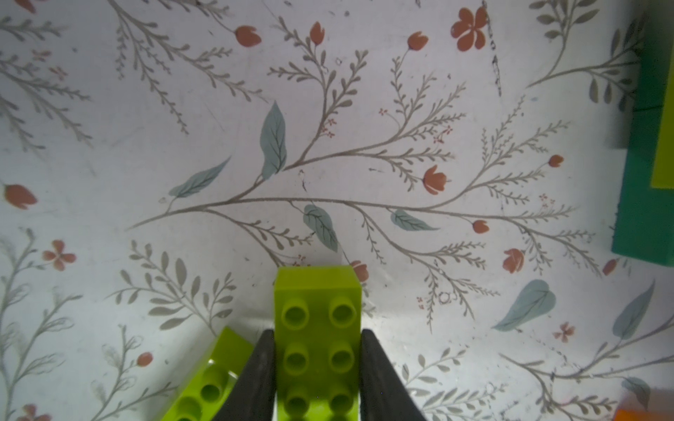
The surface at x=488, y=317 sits 112 mm from the camera.
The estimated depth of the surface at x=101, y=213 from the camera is 97 mm.
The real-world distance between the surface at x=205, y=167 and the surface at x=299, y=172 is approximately 38 mm.
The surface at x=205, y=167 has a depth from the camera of 97 mm.
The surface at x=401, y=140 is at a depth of 100 mm.
